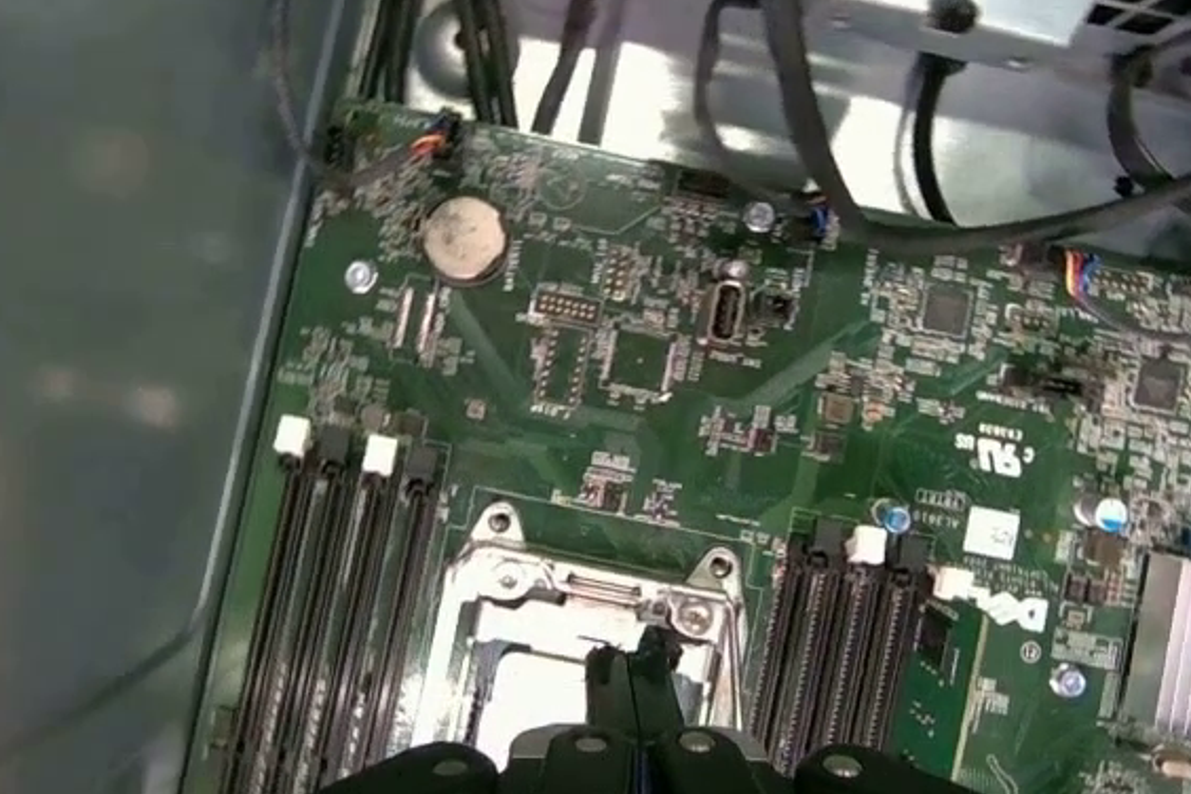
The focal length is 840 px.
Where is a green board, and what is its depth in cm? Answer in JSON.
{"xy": [940, 385], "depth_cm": 21.4}
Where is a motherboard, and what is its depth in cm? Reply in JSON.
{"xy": [592, 400], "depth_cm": 21.1}
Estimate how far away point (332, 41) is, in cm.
20.6
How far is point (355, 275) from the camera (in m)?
0.21
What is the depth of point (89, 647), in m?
0.15
